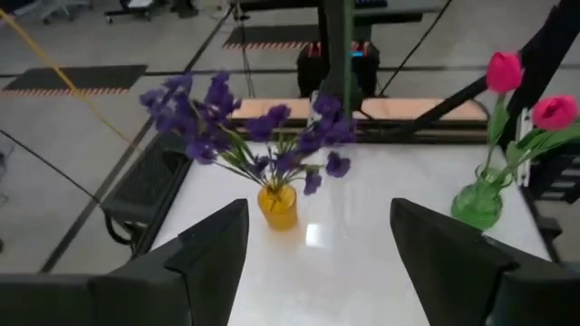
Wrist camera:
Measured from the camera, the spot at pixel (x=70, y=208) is 6.2 ft away.
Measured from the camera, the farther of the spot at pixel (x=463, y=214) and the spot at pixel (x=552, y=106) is the spot at pixel (x=463, y=214).
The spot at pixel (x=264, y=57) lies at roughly 9.5 ft from the camera.
